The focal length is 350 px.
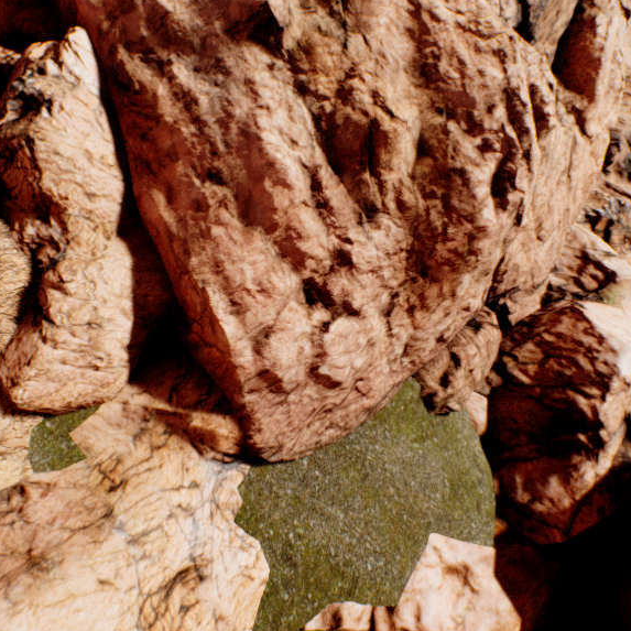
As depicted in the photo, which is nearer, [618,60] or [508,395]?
[508,395]

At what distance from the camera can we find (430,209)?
5060 millimetres

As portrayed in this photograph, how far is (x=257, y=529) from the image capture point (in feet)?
19.5

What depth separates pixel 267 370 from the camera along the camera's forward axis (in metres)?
5.16

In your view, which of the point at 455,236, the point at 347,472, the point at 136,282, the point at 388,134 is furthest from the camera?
the point at 347,472

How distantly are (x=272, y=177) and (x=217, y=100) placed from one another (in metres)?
1.34

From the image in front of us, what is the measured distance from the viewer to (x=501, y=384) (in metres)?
8.19

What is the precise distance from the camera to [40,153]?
4761 mm

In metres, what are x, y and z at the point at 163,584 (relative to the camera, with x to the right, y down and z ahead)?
(-2.04, 3.62, 4.80)

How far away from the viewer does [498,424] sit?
796 cm

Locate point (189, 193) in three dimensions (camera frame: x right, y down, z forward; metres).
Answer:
(-1.79, -1.75, 5.08)

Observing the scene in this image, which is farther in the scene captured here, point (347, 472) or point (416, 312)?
point (347, 472)

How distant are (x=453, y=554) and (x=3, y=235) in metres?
9.22

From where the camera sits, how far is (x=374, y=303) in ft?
17.7

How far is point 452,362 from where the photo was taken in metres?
7.43

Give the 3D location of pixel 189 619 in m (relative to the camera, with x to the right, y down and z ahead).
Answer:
(-1.74, 4.23, 4.96)

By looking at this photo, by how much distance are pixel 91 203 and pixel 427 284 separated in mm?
5181

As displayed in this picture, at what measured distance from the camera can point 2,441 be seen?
5174mm

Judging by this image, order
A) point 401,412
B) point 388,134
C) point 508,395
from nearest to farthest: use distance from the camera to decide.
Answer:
point 388,134, point 401,412, point 508,395

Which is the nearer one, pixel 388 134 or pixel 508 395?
pixel 388 134

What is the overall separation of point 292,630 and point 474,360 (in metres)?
5.94

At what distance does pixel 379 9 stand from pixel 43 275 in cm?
613

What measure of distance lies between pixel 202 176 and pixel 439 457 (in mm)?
6630
